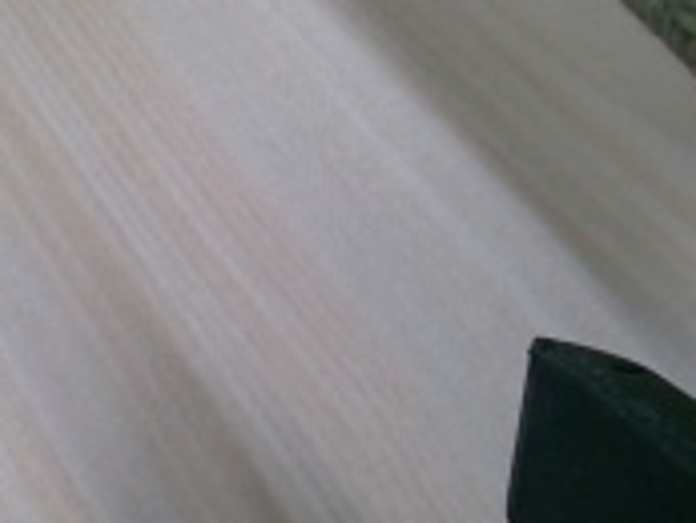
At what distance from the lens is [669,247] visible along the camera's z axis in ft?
0.55

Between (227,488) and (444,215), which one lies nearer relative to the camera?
(227,488)

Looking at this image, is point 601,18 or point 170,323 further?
point 601,18

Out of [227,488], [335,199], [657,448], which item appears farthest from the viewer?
[335,199]

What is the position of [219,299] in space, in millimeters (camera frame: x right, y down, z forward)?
(-24, 7, 159)

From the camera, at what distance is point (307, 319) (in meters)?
0.16

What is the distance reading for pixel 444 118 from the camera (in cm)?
17.5

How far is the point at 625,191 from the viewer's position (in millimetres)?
172

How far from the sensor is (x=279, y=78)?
0.18 metres

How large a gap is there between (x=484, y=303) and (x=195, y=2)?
8.4 centimetres

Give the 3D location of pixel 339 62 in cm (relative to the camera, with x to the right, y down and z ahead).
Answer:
(-0.3, -3.9, 17.8)

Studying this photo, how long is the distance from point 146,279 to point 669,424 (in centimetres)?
10.0

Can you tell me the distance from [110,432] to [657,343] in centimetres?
9.5

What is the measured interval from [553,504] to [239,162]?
0.311 feet

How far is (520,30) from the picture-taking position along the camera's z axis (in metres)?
0.18

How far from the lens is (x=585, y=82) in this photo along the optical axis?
0.18m

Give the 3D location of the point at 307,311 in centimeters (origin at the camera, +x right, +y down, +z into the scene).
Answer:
(-0.8, 0.9, 15.9)

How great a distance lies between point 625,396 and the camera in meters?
0.09

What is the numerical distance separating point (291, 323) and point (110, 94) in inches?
2.35

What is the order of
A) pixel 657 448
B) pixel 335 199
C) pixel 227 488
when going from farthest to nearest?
pixel 335 199 > pixel 227 488 > pixel 657 448

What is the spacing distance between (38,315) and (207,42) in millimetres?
65

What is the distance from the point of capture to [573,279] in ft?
0.54

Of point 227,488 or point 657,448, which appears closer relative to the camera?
point 657,448
